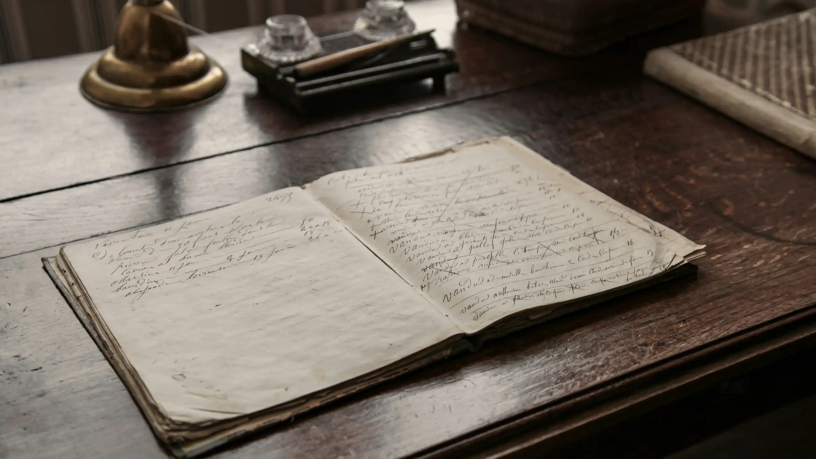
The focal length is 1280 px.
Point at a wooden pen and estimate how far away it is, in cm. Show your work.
Position in the image: (352, 54)
Endpoints: (296, 71), (432, 30)
Apparent span = sqrt((432 - 296)^2 + (71 - 30)^2) = 142 px
True span: about 12.0 cm
Depth = focal length * true span / apparent span = 1280 * 12.0 / 142 = 108.2 cm
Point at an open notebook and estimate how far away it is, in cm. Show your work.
Position in the image: (347, 284)
Endpoints: (97, 338), (680, 235)
Apparent span = sqrt((680 - 97)^2 + (338 - 235)^2) = 592 px
True span: about 36.9 cm
Depth = focal length * true span / apparent span = 1280 * 36.9 / 592 = 79.8 cm
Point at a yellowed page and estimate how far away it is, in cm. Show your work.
Position in the image: (251, 305)
Endpoints: (91, 299), (459, 331)
Apparent span = sqrt((459 - 91)^2 + (331 - 299)^2) = 369 px
True span: about 22.3 cm
Depth = focal length * true span / apparent span = 1280 * 22.3 / 369 = 77.4 cm
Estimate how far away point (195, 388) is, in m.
0.704
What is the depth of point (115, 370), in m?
0.730
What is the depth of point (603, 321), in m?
0.783
